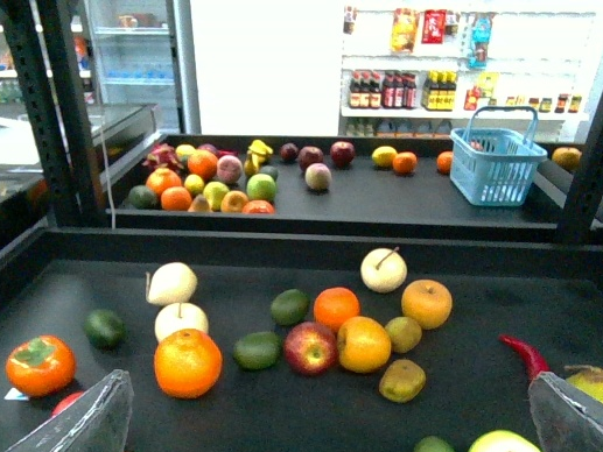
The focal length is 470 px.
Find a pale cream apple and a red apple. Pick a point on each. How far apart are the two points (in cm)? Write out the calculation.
Pale cream apple: pixel (181, 320), depth ≈ 71.9 cm
Red apple: pixel (311, 347), depth ≈ 67.7 cm
Offset in the image plane ≈ 20.3 cm
Depth offset = 71.9 − 67.7 = 4.2 cm
Total distance = √(offset in the image plane² + depth offset²) = √(20.3² + 4.2²) = 20.7 cm
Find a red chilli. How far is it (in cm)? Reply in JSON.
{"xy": [528, 355], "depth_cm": 71.7}
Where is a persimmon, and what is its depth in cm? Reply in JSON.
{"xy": [40, 365], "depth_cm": 62.7}
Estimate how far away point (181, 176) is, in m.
1.550
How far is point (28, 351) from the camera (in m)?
0.633
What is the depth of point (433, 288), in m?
0.800
